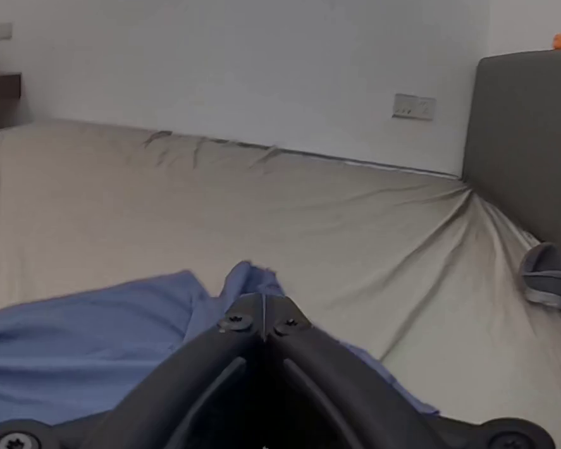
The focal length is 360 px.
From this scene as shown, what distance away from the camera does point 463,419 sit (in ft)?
1.160

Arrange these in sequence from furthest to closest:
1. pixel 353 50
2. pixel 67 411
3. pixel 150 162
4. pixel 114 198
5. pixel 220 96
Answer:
pixel 220 96
pixel 353 50
pixel 150 162
pixel 114 198
pixel 67 411

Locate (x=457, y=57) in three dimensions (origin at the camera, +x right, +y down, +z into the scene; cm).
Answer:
(73.6, -64.2, 123.5)

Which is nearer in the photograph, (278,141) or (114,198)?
(114,198)

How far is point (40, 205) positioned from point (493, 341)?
0.923 meters

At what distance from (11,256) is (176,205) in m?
0.404

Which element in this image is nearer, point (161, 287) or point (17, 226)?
point (161, 287)

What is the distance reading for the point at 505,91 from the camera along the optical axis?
0.983 metres

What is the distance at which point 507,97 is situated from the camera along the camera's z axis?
3.182 ft

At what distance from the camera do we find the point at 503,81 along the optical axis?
0.990m

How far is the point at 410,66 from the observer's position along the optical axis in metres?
1.283

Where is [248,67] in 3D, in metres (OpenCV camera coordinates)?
(-0.133, -0.644, 1.378)

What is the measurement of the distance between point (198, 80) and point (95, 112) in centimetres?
57.7

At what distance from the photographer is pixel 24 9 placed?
1366 millimetres

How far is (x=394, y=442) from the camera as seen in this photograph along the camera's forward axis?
55 millimetres

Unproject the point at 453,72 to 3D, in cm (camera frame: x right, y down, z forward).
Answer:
(71.6, -58.6, 126.0)

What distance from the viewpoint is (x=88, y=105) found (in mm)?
1537

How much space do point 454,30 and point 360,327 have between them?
4.209ft

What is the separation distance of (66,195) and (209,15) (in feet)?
3.269

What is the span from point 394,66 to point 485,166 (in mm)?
538

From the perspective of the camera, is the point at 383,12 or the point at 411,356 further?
the point at 383,12

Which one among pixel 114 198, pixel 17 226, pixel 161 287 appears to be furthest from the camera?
pixel 114 198

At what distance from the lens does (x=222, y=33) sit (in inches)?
52.38
